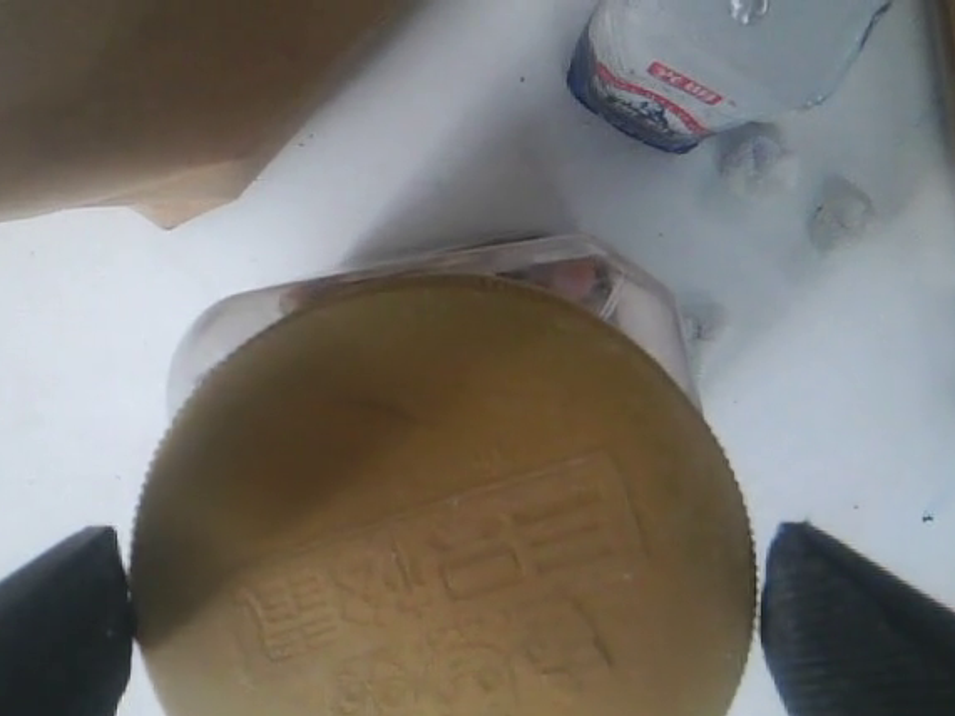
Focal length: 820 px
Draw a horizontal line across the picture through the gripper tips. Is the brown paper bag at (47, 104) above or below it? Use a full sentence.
The brown paper bag at (47, 104) appears above the gripper tips in the picture.
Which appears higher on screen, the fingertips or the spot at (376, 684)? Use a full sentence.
The fingertips are higher in the photo.
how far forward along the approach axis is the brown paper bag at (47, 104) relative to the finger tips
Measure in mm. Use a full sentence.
The axial distance from the jaws to the brown paper bag at (47, 104) is 40 mm.
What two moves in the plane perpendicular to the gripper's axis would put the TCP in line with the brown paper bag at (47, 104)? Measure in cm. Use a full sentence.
In the gripper's frame, pointing the fingers straight at the brown paper bag at (47, 104) calls for a shift of 6.5 cm left and 6.4 cm up.
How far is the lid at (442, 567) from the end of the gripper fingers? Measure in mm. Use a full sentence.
The distance separating the lid at (442, 567) from the fingertips is 11 mm.
